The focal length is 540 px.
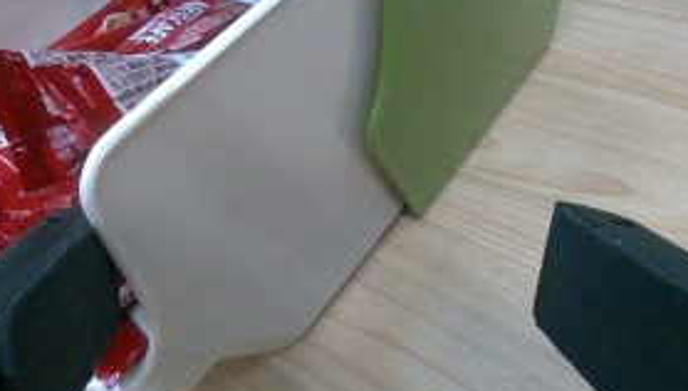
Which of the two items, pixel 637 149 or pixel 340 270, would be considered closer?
pixel 340 270

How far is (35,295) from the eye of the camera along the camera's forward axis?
6.2 cm

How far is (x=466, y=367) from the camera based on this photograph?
6.55 inches

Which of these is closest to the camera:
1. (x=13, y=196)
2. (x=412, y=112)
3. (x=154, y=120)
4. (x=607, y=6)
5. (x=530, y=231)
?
(x=154, y=120)

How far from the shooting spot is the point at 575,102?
23.7cm

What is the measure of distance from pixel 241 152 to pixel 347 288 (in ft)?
0.338

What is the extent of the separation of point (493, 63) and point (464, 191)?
0.048m

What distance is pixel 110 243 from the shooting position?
0.258 ft

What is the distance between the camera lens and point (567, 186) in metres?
0.208

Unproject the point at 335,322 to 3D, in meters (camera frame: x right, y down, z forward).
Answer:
(-0.003, 0.042, 0.179)

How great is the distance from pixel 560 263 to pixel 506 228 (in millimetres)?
102

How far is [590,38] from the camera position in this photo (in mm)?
265

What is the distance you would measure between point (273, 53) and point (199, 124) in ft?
0.059

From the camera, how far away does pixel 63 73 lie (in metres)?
0.140

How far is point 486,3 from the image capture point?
0.555ft

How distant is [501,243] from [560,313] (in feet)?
0.321

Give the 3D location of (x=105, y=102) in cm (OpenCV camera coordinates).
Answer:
(-6.6, -2.6, 14.3)

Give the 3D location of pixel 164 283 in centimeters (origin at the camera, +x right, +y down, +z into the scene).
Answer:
(-3.2, 1.5, 9.1)

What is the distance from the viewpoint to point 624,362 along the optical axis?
8.4 cm

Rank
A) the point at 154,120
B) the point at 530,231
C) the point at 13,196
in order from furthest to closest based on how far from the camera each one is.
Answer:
the point at 530,231 → the point at 13,196 → the point at 154,120

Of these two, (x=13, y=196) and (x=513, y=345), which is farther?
(x=513, y=345)

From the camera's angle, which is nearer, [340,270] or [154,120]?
[154,120]
